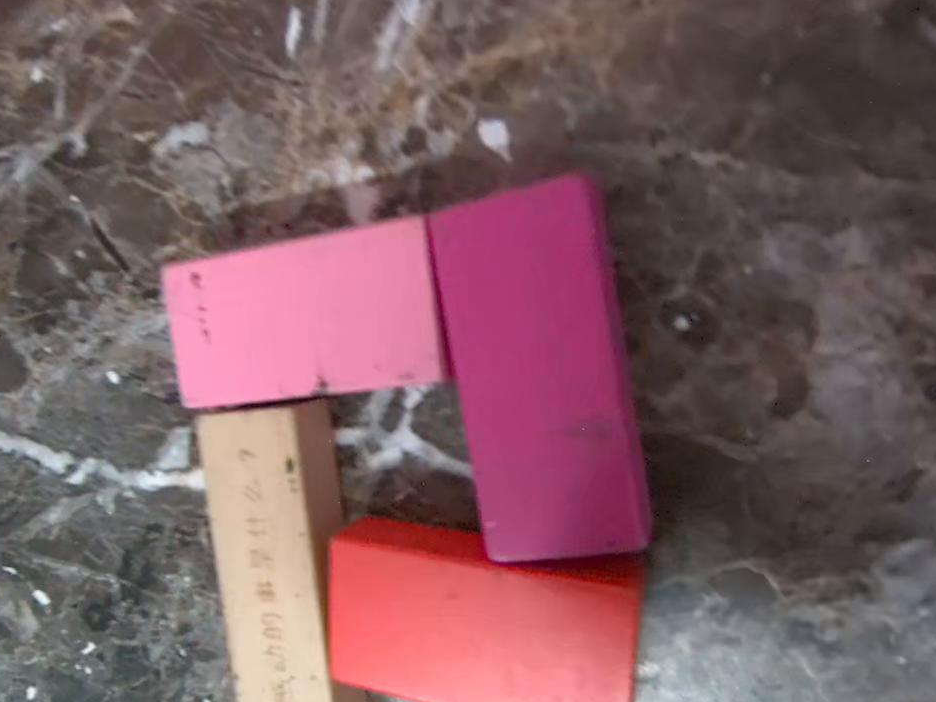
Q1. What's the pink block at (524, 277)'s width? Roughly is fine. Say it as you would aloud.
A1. Three centimetres.

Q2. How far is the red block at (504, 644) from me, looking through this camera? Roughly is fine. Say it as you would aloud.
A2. Twelve centimetres.

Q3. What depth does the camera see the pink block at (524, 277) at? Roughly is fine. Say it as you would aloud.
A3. Eleven centimetres.

